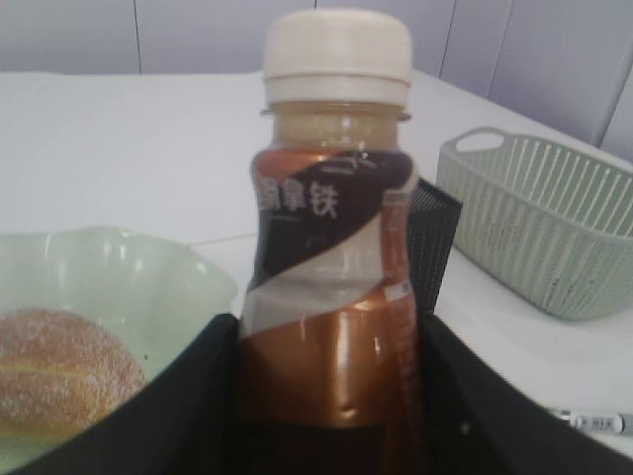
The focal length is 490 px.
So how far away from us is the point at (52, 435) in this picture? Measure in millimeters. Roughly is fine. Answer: 240 millimeters.
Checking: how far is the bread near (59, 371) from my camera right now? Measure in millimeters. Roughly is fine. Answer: 237 millimeters.
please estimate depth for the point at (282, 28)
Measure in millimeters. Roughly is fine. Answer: 94 millimeters.
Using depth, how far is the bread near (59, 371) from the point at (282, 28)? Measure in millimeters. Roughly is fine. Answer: 215 millimeters.
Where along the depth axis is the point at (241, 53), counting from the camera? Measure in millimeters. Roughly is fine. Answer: 1020 millimeters.
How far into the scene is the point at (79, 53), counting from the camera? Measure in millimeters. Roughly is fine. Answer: 903 millimeters.
